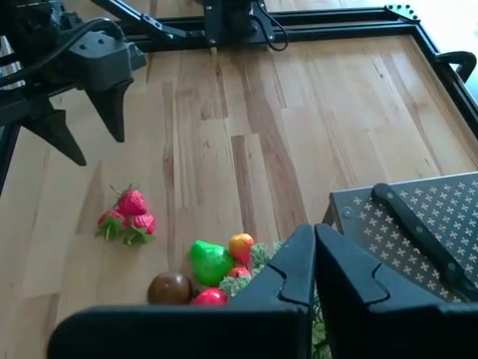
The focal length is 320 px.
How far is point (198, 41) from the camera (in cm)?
60.0
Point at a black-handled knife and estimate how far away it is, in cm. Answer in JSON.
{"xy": [454, 279], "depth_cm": 26.7}
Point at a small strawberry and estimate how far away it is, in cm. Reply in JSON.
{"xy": [112, 222], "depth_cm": 39.4}
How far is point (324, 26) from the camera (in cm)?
65.6
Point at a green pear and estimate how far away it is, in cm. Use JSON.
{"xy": [211, 257], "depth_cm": 38.2}
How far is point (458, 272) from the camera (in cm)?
26.8
